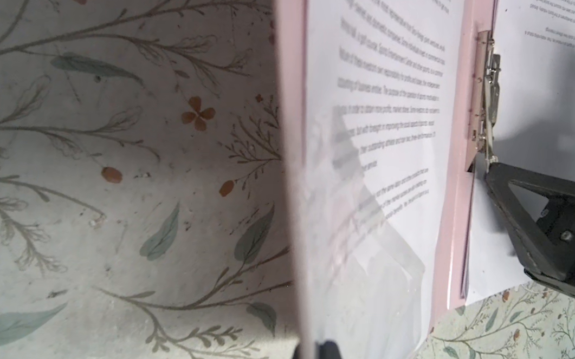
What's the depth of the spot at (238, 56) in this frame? 17.0 centimeters
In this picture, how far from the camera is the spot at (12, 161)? 13.9 centimeters
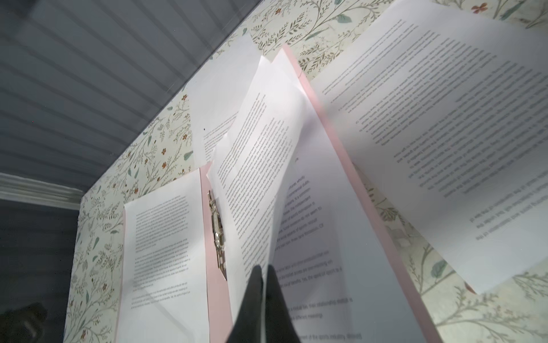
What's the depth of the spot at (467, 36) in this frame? 22.4 centimeters
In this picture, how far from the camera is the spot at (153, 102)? 58.0 centimeters
